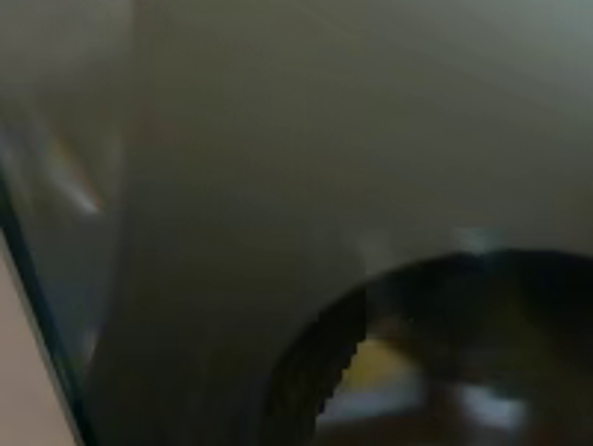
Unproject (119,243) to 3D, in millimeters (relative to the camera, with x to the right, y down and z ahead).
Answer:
(-13, 2, 79)

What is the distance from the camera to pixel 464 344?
0.076 metres

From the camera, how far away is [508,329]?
0.243 ft

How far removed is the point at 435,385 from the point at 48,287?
0.103 ft

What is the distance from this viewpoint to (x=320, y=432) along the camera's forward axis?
3.34 inches

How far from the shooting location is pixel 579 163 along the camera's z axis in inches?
2.56

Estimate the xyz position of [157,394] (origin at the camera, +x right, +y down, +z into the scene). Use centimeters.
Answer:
(-1.1, 1.4, 8.7)

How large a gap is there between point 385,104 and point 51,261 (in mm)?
30

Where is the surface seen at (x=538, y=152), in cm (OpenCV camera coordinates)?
(1.7, -0.5, 6.5)

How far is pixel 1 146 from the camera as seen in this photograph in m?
0.078

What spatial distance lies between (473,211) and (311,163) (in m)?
0.012

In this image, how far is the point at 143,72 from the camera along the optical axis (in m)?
0.071

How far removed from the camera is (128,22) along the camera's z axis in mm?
69

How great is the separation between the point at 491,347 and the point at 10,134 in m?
0.039

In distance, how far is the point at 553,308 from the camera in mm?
72

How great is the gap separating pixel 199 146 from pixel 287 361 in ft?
0.065

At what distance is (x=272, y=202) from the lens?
0.242 ft
